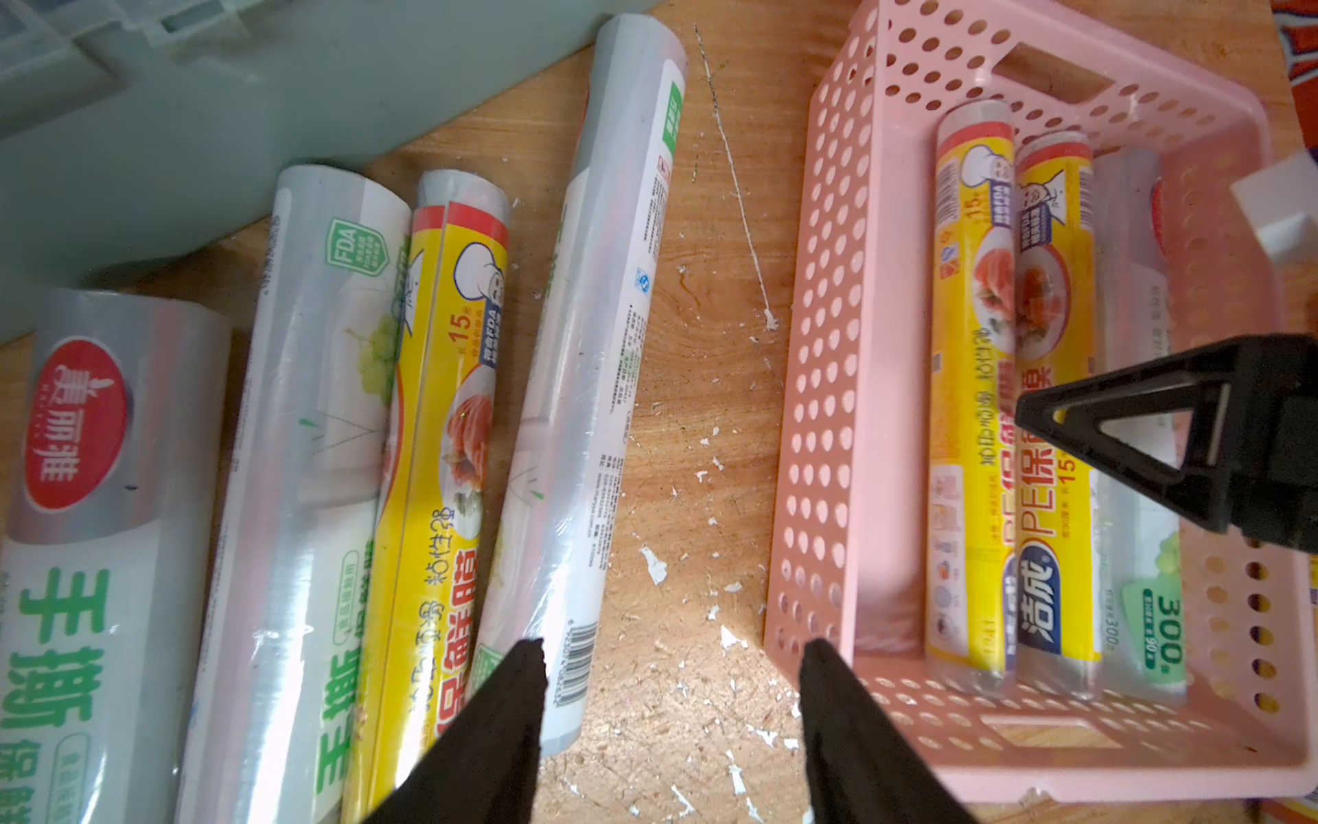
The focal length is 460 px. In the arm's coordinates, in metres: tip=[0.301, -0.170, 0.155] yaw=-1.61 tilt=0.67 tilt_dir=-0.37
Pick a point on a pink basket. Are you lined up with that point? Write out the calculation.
Pink basket: pixel (839, 544)
Spot straight below the gripper: (604, 569)
Error right in the picture ≈ 0.091 m
Error up in the picture ≈ 0.011 m
Picture right, in the arm's axes = (cos(yaw), sin(yaw)) = (cos(-1.61), sin(-1.61)) = (-0.039, -0.999)
Picture up, in the arm's axes = (-sin(yaw), cos(yaw)) = (0.999, -0.039)
Move = error right · picture right + error up · picture up = 0.091 · (-0.039, -0.999) + 0.011 · (0.999, -0.039) = (0.007, -0.091) m
New position = tip + move = (0.301, -0.170) + (0.007, -0.091) = (0.308, -0.261) m
Distance to move = √(0.007² + (-0.091)²) = 0.091 m
Lined up (within 0.02 m)? 0.091 ≥ 0.02, so no
